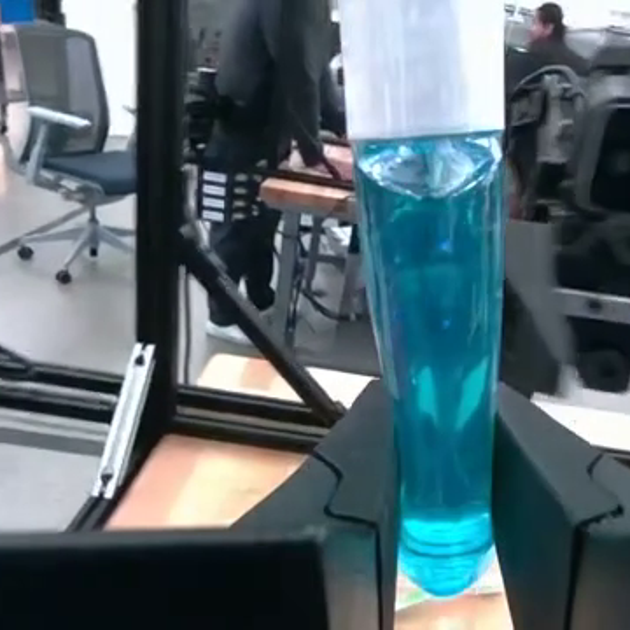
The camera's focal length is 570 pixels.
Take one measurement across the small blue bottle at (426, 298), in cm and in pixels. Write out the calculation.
True span ≈ 1.9 cm
Opposite edges: (370, 298), (501, 298)
Span in the image = 501 - 370 = 131 px
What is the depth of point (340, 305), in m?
2.69
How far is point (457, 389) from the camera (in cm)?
8.3
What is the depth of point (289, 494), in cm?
6.4
